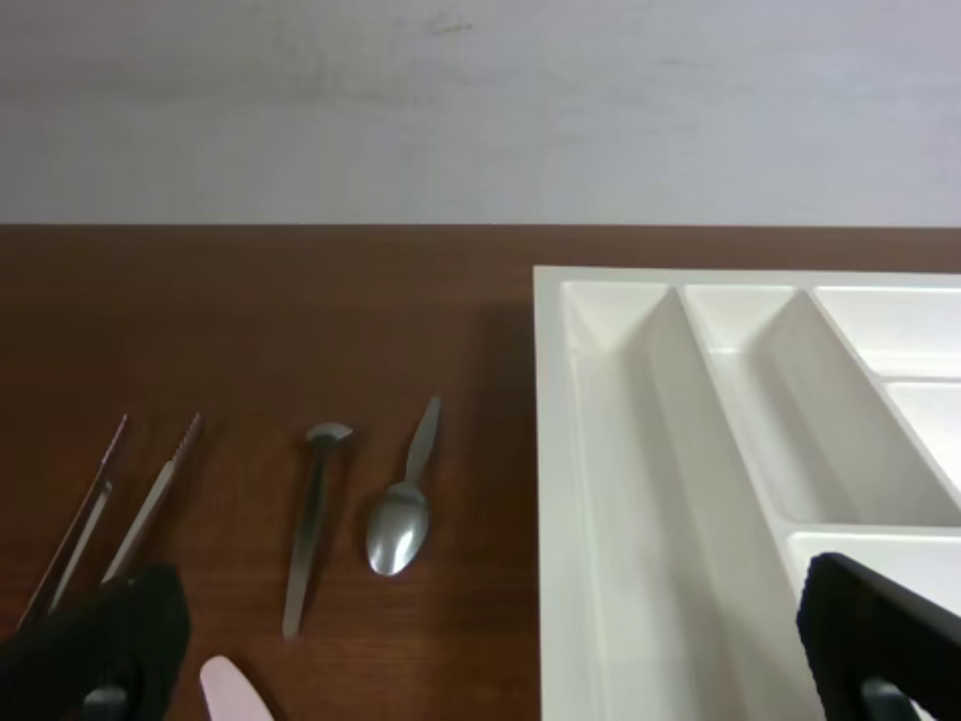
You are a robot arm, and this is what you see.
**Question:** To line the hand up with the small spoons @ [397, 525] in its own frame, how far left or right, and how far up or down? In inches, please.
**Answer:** 1.8 in left, then 5.1 in down

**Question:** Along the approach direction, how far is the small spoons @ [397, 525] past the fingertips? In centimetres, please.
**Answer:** roughly 16.7 cm

